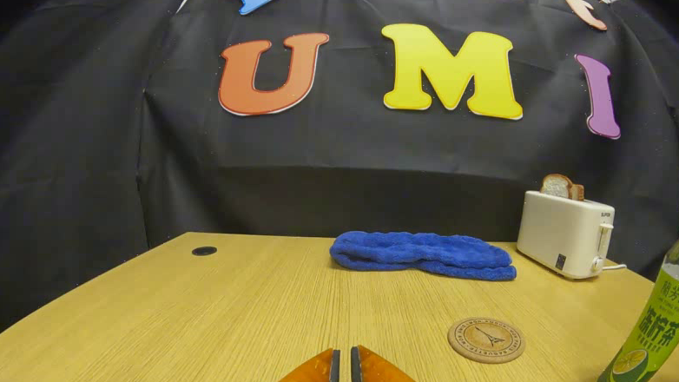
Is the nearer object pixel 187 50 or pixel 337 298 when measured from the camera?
pixel 337 298

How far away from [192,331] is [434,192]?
0.54 meters

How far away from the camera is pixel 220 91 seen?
2.218 feet

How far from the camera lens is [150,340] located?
0.662 feet

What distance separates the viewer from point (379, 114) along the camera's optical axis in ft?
2.02

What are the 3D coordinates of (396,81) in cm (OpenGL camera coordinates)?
(13.2, 30.5, -61.4)

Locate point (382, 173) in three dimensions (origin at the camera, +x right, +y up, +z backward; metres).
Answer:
(0.094, 0.046, -0.606)

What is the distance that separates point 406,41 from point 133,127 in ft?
2.65

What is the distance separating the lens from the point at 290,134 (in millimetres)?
643

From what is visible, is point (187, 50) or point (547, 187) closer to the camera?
point (547, 187)

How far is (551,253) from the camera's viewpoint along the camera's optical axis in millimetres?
400

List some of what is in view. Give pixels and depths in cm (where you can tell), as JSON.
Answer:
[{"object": "white toaster", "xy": [564, 233], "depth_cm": 37.1}, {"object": "folded blue towel", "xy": [423, 254], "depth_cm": 44.1}, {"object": "round cork coaster", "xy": [486, 339], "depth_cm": 22.0}, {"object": "bottle", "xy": [652, 324]}]

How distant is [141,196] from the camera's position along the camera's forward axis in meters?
0.68

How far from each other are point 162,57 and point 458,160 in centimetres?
95.4

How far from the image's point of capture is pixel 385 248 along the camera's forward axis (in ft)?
1.54

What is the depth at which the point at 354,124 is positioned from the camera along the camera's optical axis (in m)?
0.62

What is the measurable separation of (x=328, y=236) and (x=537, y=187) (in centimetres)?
52.9
